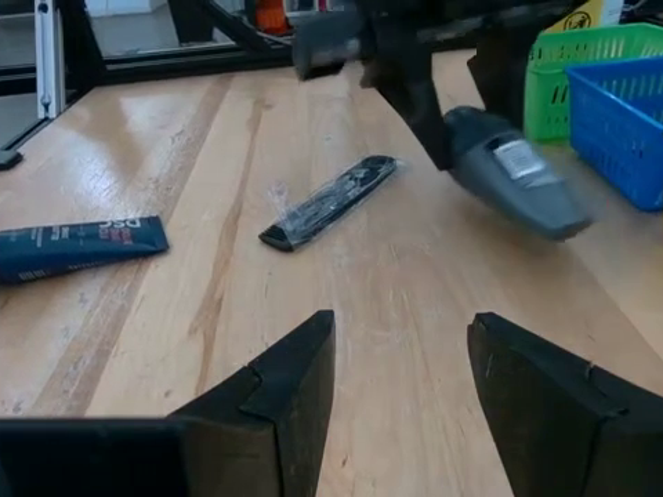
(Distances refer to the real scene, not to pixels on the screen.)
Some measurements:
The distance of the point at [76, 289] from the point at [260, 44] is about 432mm.
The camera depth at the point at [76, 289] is 251mm.
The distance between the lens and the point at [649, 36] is 378mm.
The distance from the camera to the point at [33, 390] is 197mm.
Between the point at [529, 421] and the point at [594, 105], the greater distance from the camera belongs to the point at [594, 105].
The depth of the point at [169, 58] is 586mm.
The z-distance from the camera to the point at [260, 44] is 577mm.
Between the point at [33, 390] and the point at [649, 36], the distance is 508mm.
